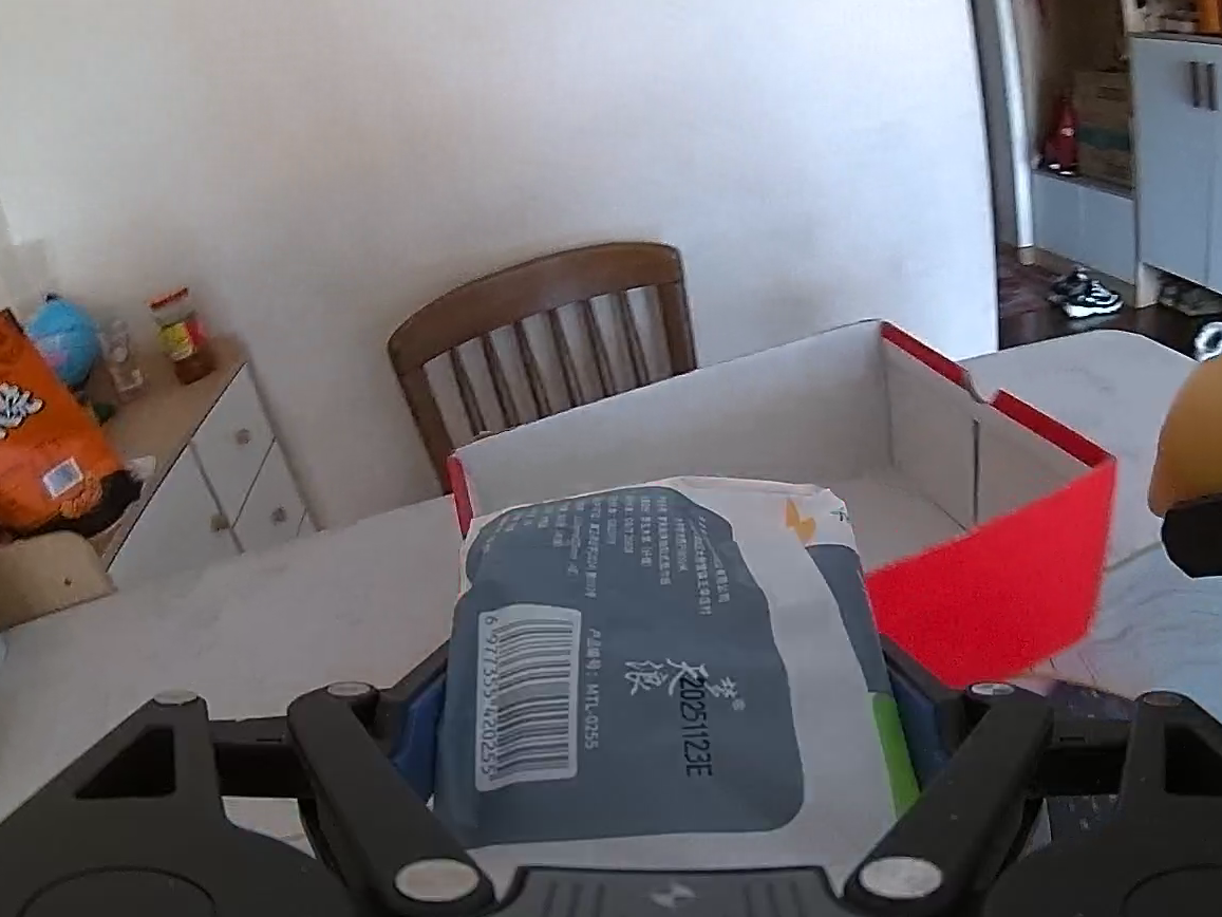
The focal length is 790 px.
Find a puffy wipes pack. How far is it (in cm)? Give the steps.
Position in the image: (669, 681)
Endpoints: (447, 685), (887, 677)
Apparent size = √((887 − 447)² + (685 − 677)²) = 440 px
Actual size ≈ 7.1 cm
Distance from the camera = focal length × actual size ÷ apparent size = 790 × 7.1 ÷ 440 = 12.7 cm
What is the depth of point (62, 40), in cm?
80.8
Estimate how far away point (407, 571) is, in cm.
53.8
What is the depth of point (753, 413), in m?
0.483
